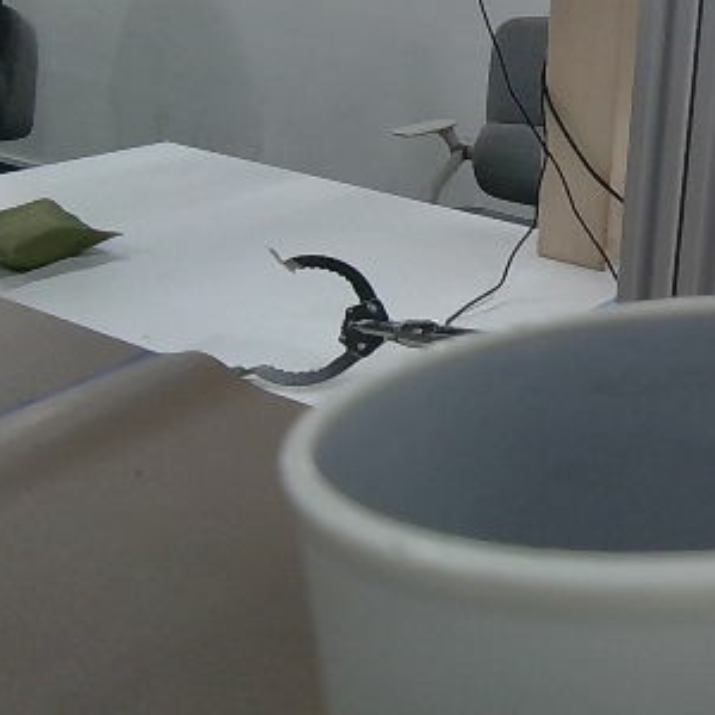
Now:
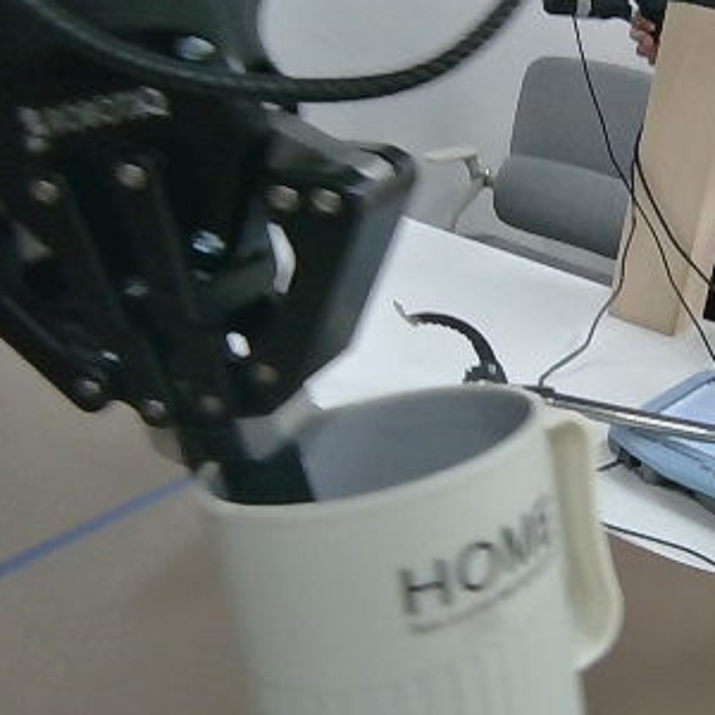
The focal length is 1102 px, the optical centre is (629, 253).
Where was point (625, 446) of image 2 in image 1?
hidden
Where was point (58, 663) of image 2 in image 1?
out of view
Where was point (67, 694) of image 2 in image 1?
out of view
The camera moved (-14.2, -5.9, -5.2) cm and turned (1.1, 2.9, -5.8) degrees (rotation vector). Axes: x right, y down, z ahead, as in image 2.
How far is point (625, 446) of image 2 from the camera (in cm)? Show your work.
Same point in image 1: hidden, so can't triangulate
Depth ≈ 94.9 cm
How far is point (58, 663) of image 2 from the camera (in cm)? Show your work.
Same point in image 1: out of view, so can't triangulate
Depth ≈ 50.4 cm
